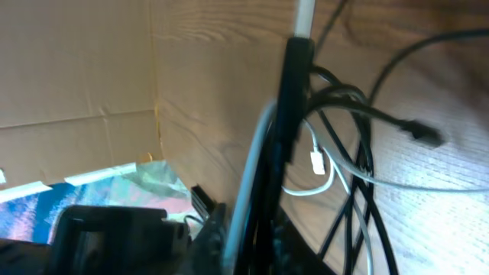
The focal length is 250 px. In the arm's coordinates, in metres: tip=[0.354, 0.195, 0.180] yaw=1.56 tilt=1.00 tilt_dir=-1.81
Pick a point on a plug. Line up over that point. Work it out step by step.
Plug: at (426, 134)
Where the gripper would land: (441, 150)
Error right in the picture ~ -0.012 m
Error up in the picture ~ 0.010 m
Picture right, in the arm's axes = (cos(yaw), sin(yaw)) = (cos(1.56), sin(1.56)) = (0.011, 1.000)
Picture up, in the arm's axes = (-sin(yaw), cos(yaw)) = (-1.000, 0.011)
Move = error right * picture right + error up * picture up = -0.012 * (0.011, 1.000) + 0.010 * (-1.000, 0.011) = (-0.010, -0.012) m
Goal = tip + move = (0.354, 0.195) + (-0.010, -0.012) = (0.344, 0.183) m
Length of the move = sqrt((-0.010)**2 + (-0.012)**2) = 0.016 m
Lined up before moving (within 0.02 m)? 0.016 < 0.02, so yes
